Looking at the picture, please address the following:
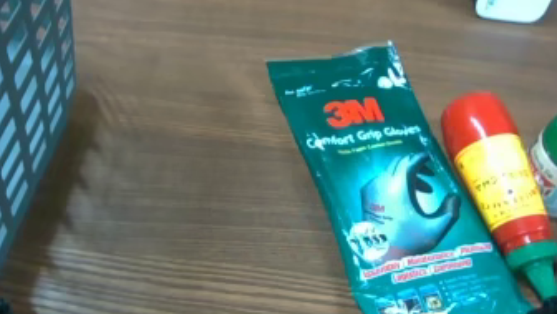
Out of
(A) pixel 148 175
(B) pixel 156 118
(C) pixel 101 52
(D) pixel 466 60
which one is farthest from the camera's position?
(D) pixel 466 60

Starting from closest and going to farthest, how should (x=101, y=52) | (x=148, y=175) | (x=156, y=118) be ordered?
(x=148, y=175)
(x=156, y=118)
(x=101, y=52)

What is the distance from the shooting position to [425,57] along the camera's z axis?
586mm

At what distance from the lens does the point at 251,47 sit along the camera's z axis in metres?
0.560

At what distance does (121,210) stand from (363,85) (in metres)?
0.254

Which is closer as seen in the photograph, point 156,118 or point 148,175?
point 148,175

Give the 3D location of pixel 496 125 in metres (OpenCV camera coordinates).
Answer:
(0.186, -0.027, 0.456)

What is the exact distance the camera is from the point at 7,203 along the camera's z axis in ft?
1.137

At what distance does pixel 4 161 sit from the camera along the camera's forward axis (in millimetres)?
326

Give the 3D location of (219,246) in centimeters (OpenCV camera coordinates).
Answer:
(-4.6, 6.9, 42.1)

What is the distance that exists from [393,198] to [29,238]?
28.6 centimetres

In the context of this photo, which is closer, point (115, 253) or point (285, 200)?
point (115, 253)

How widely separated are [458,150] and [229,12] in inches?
11.28

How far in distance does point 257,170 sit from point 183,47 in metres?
0.166

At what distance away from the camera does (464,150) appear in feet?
1.524

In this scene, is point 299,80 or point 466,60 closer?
point 299,80

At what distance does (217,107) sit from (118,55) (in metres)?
0.116

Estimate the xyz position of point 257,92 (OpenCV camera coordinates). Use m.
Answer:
(-0.020, -0.063, 0.522)

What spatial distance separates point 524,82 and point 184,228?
1.317ft

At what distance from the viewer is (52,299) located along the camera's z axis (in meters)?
0.380

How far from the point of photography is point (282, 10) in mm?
602

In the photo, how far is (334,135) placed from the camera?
48.3 centimetres

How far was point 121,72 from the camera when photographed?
0.515m
